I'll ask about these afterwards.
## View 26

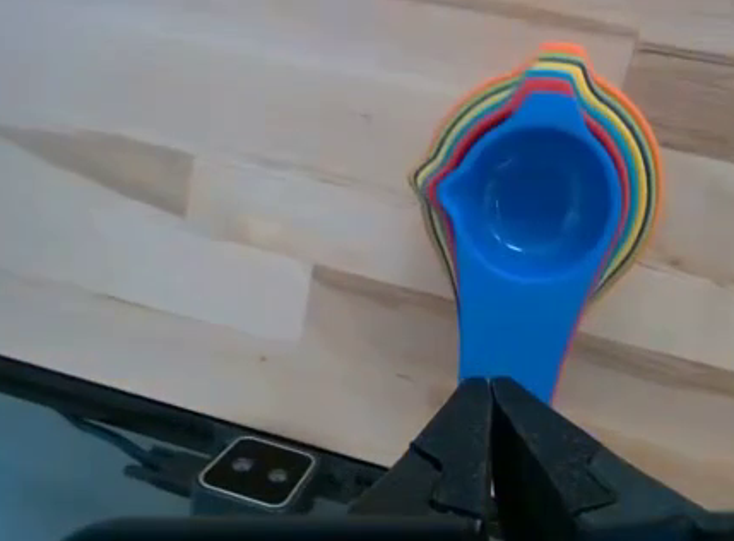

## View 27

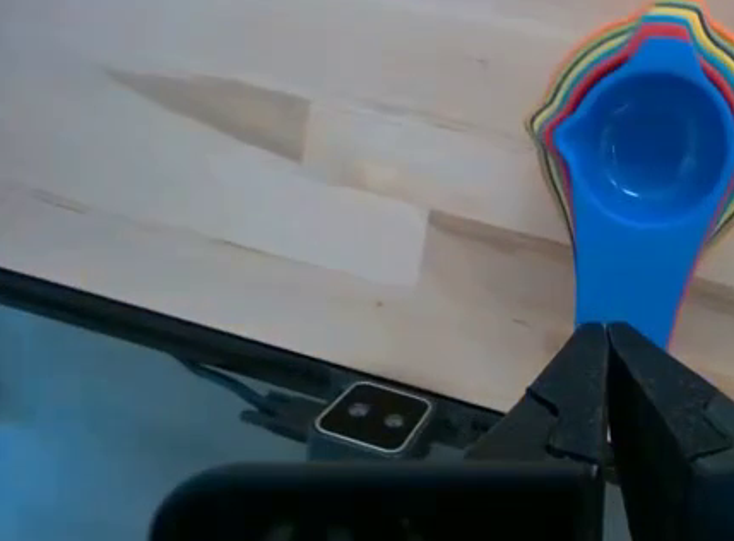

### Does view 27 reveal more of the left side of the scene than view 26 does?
yes

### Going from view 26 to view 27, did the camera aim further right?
no

